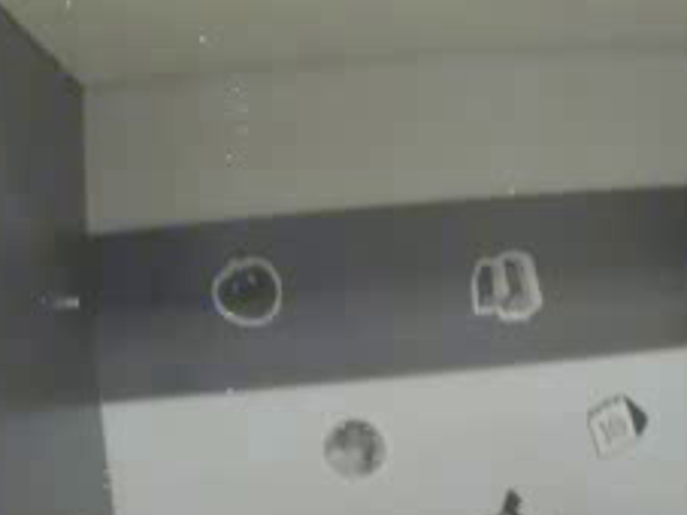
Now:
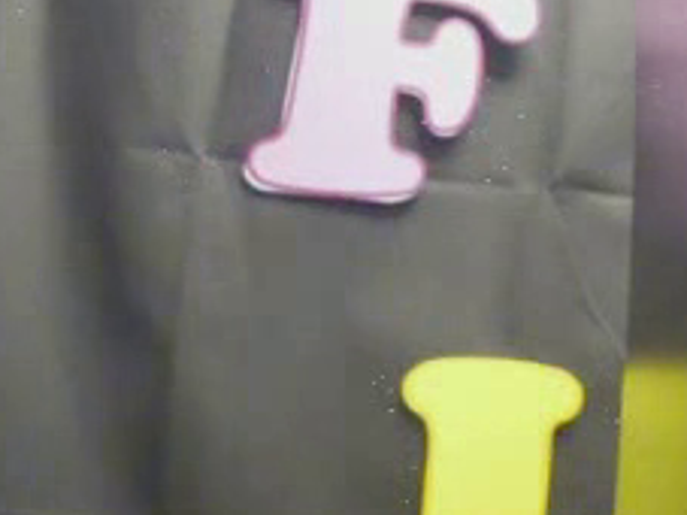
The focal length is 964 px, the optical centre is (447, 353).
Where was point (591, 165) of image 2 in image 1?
hidden
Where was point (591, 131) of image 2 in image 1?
hidden
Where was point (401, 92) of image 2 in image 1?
out of view
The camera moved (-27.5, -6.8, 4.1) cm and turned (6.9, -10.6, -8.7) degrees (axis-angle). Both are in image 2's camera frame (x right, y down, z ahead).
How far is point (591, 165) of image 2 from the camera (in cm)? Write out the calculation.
Match in image 1: hidden, so can't triangulate
Depth by eye ~ 109.7 cm
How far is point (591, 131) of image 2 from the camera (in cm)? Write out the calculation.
Match in image 1: hidden, so can't triangulate
Depth by eye ~ 111.4 cm
